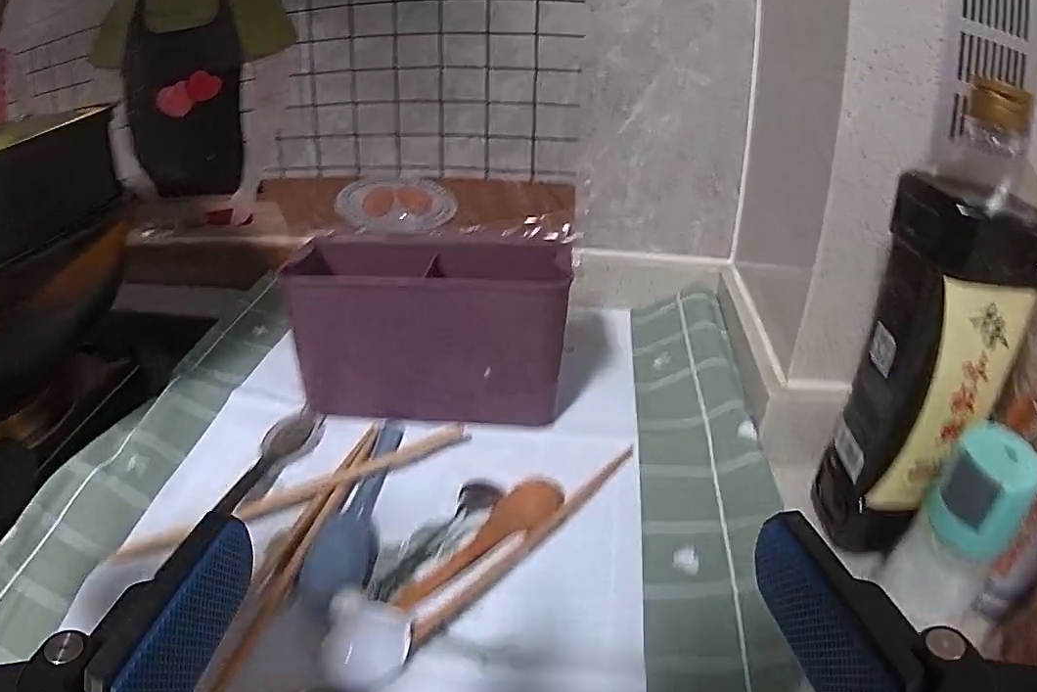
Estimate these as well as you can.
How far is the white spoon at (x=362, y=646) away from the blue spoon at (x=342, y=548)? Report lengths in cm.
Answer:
approx 6.8 cm
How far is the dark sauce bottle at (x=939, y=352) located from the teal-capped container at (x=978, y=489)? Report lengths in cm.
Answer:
Somewhere around 6.9 cm.
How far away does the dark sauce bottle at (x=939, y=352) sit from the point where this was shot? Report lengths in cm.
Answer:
Its depth is about 23.0 cm.
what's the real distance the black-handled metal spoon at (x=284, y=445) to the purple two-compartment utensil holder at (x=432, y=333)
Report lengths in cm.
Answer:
Looks like 12.9 cm.
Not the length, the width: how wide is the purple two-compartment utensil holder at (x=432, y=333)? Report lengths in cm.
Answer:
That'd be about 18.2 cm.
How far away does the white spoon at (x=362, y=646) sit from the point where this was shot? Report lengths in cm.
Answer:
Close to 24.0 cm.
